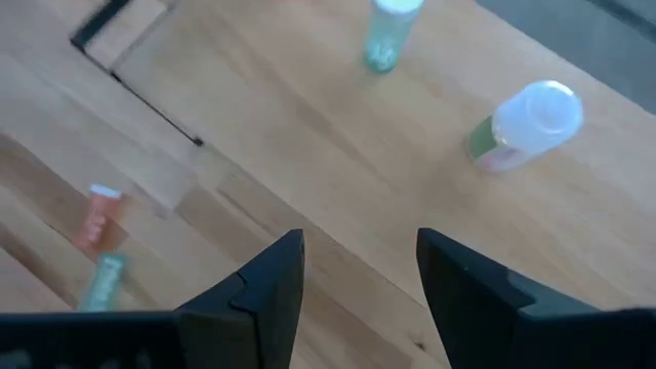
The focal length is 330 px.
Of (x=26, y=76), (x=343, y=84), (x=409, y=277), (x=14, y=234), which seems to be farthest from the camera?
(x=26, y=76)

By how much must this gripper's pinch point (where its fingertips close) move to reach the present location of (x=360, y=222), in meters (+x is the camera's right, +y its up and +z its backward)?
(0.005, -0.004, -0.095)

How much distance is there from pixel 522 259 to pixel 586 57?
1.44 meters

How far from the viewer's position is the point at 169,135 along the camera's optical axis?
1.192 feet

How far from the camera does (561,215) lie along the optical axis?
0.694 ft

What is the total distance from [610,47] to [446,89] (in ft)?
4.91

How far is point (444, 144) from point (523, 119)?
61 mm

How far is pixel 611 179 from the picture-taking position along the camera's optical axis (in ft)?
0.71

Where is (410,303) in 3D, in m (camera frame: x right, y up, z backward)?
(0.077, -0.120, -0.336)

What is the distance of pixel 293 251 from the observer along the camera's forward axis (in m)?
0.09

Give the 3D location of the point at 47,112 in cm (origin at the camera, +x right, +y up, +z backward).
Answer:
(-32.0, 8.2, -36.5)

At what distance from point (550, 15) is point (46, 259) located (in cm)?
165.8

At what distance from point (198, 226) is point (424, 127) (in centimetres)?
25.1

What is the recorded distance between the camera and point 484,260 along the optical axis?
8.0 centimetres

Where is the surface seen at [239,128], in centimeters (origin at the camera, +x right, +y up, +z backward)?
(-6.2, 3.7, -21.4)

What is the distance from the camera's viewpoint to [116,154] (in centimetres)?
35.7

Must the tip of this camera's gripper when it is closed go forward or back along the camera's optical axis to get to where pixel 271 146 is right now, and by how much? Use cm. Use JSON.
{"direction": "forward", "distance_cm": 10.3}

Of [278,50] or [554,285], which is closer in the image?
[554,285]

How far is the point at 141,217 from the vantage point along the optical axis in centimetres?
34.5

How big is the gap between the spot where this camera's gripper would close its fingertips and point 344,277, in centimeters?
24.2

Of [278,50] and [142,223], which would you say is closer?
[278,50]

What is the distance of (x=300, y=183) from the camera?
20.8cm

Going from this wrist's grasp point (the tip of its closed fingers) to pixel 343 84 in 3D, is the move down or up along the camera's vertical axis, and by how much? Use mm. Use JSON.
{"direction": "up", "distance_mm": 87}

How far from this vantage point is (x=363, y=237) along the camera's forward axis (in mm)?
202

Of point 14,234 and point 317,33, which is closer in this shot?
point 317,33

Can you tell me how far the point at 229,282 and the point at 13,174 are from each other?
42.7 centimetres

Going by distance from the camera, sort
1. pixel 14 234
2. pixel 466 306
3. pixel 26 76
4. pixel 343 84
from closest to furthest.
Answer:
pixel 466 306 < pixel 343 84 < pixel 14 234 < pixel 26 76
